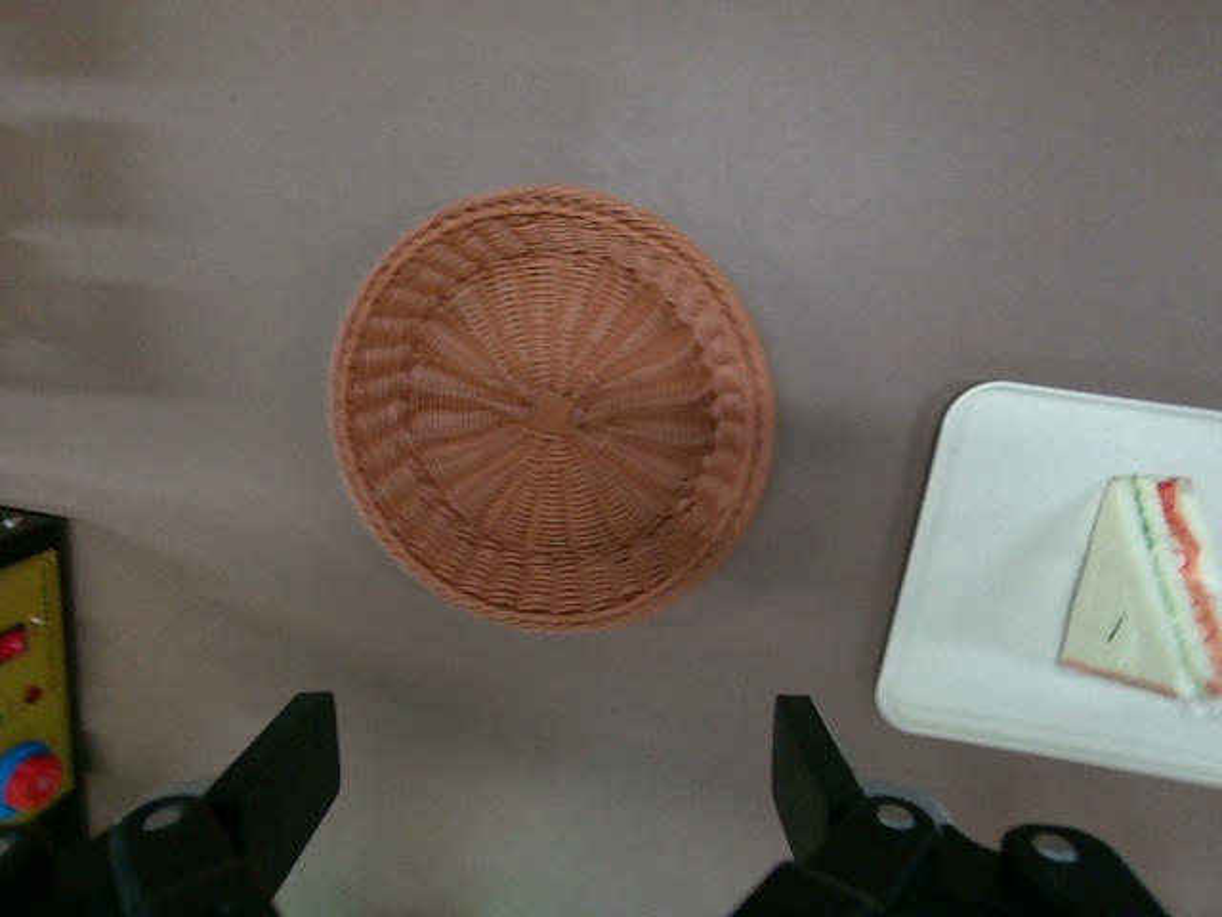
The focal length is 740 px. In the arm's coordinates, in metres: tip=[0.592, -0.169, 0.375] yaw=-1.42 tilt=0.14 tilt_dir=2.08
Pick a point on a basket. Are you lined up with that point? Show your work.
Basket: pixel (554, 411)
Where the gripper would land: (665, 432)
Gap right in the image: about -0.078 m
Gap up in the image: about 0.014 m
Image right, in the arm's axes = (cos(yaw), sin(yaw)) = (cos(-1.42), sin(-1.42)) = (0.150, -0.989)
Image up, in the arm's axes = (-sin(yaw), cos(yaw)) = (0.989, 0.150)
Move = gap right * image right + gap up * image up = -0.078 * (0.150, -0.989) + 0.014 * (0.989, 0.150) = (0.002, 0.079) m
Target = tip + move = (0.592, -0.169) + (0.002, 0.079) = (0.594, -0.090) m
Length of the move = sqrt(0.002^2 + 0.079^2) = 0.079 m
Lined up (within 0.02 m)? 0.079 >= 0.02, so no
